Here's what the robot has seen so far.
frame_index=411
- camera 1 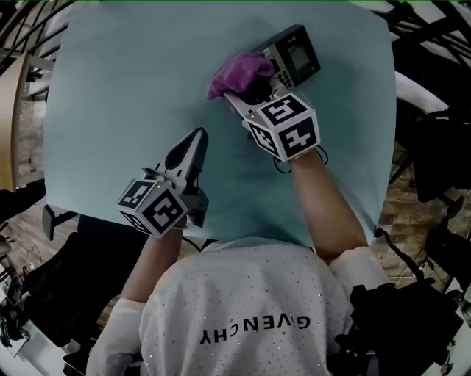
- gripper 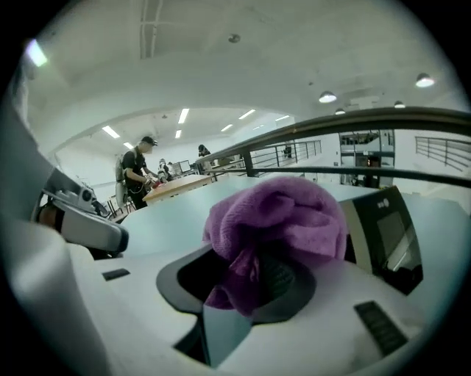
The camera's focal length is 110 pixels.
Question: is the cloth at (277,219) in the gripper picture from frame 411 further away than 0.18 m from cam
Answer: No.

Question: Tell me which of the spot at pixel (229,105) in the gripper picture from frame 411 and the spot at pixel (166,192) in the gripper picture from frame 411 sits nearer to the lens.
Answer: spot at pixel (166,192) in the gripper picture from frame 411

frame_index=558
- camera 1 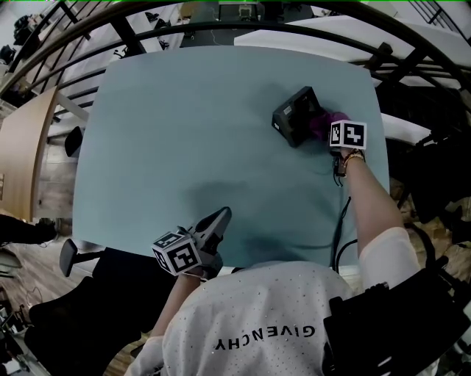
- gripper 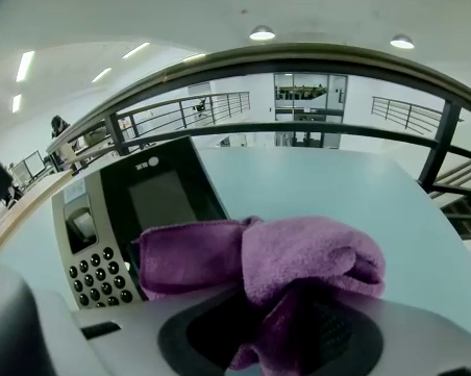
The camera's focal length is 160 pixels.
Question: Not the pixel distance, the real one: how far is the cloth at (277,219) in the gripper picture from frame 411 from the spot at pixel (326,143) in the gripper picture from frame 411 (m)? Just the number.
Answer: 7.28

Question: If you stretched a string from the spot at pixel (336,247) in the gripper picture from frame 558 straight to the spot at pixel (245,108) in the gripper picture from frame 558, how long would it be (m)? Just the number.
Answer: 7.10

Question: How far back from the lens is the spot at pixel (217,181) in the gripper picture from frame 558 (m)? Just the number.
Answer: 0.30

